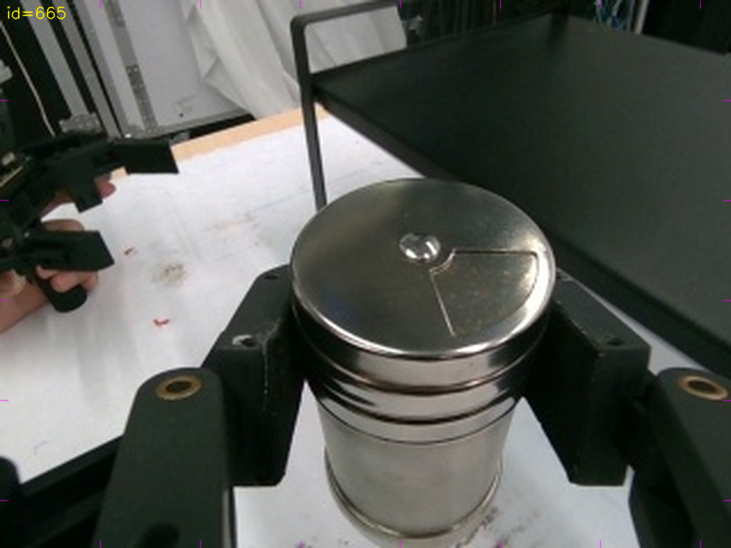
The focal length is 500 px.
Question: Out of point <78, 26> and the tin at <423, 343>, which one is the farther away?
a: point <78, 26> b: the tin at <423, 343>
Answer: a

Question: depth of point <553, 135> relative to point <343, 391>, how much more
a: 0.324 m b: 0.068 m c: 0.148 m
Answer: c

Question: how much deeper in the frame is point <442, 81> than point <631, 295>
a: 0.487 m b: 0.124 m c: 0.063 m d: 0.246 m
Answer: b

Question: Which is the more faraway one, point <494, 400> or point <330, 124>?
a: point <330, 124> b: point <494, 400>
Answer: a

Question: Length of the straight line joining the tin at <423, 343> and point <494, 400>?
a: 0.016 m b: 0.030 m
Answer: a

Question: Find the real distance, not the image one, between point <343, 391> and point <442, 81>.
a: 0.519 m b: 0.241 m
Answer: b

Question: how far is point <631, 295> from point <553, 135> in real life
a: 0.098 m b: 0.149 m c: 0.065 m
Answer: a

